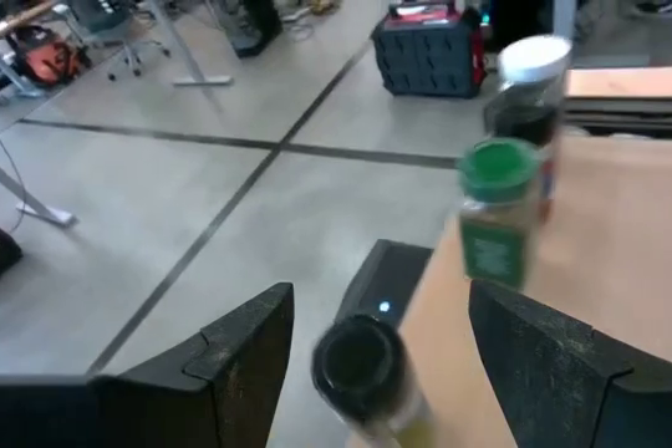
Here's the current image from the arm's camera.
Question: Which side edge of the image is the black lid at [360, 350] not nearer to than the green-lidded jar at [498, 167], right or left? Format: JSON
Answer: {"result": "right"}

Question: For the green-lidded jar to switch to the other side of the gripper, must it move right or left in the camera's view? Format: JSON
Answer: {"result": "left"}

